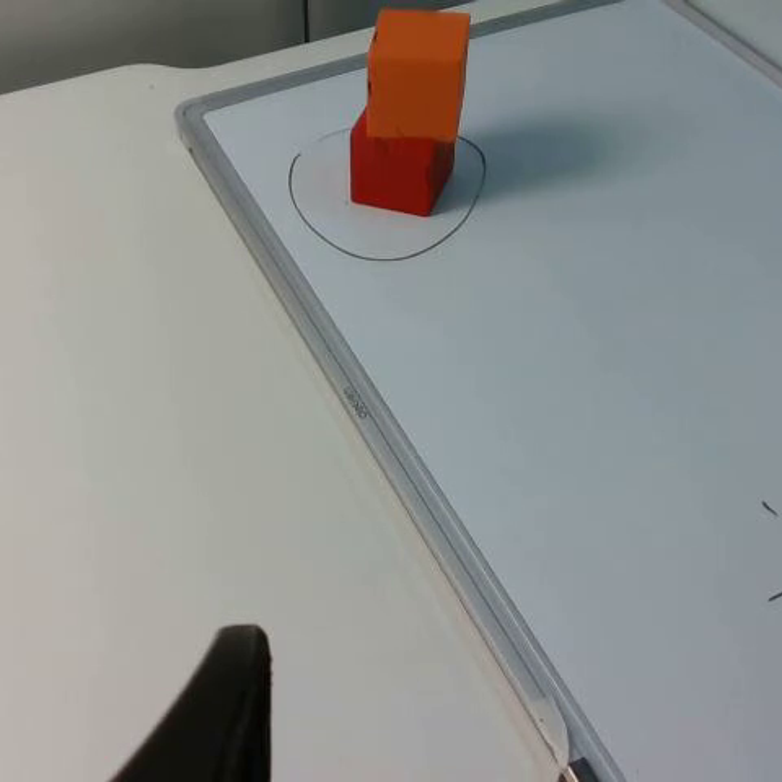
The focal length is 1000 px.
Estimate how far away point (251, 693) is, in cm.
9.4
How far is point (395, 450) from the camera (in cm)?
48.7
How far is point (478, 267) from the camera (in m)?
0.568
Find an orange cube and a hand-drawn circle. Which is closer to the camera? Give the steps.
Orange cube: at (419, 48), depth ≈ 52.9 cm
Hand-drawn circle: at (362, 232), depth ≈ 59.3 cm
Comparison: 52.9 < 59.3
Answer: orange cube
